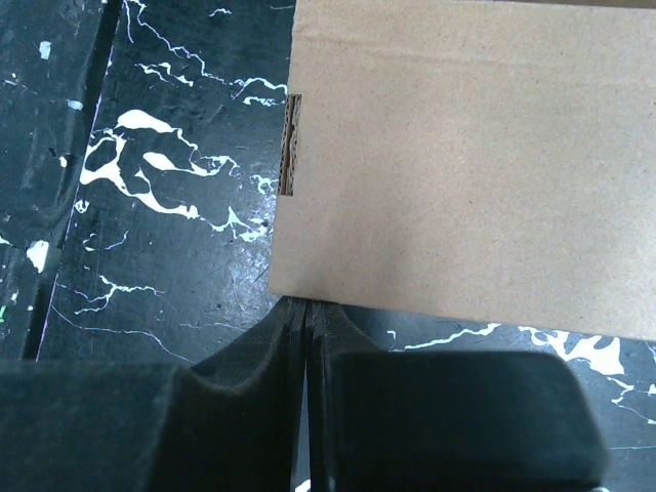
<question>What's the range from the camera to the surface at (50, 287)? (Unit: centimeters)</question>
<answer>Looks like 18.9 cm.</answer>
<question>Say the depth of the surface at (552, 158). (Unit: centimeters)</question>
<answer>Roughly 11.4 cm.</answer>
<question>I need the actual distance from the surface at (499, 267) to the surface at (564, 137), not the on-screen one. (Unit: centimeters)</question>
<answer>approx 4.1 cm</answer>
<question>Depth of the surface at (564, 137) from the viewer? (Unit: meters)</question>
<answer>That's 0.113 m.</answer>
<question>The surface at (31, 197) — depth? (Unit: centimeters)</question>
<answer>18.8 cm, roughly.</answer>
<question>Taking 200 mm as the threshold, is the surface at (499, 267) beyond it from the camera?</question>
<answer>No.</answer>
